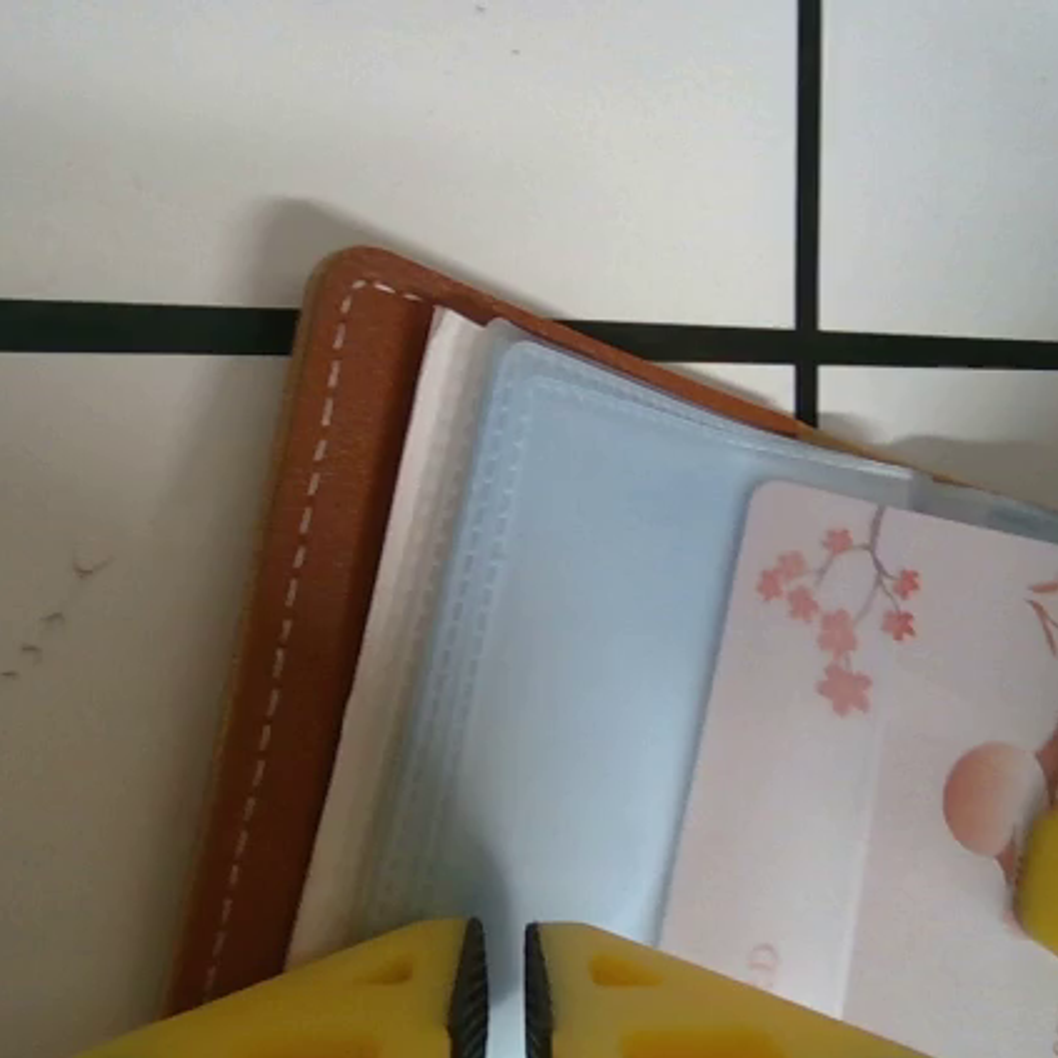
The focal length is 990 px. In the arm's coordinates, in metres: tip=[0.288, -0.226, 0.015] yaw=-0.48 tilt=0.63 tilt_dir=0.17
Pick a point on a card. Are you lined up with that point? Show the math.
Card: pixel (934, 681)
Spot straight below the gripper: (499, 964)
Offset right in the image ≈ 0.051 m
Offset up in the image ≈ 0.024 m
Image right, in the arm's axes = (cos(yaw), sin(yaw)) = (cos(-0.48), sin(-0.48)) = (0.887, -0.462)
Image up, in the arm's axes = (-sin(yaw), cos(yaw)) = (0.462, 0.887)
Move = offset right × image right + offset up × image up = 0.051 × (0.887, -0.462) + 0.024 × (0.462, 0.887) = (0.056, -0.002) m
Target = tip + move = (0.288, -0.226) + (0.056, -0.002) = (0.344, -0.228) m
Length of the move = √(0.056² + (-0.002)²) = 0.056 m
Lined up (within 0.02 m)? 0.056 ≥ 0.02, so no
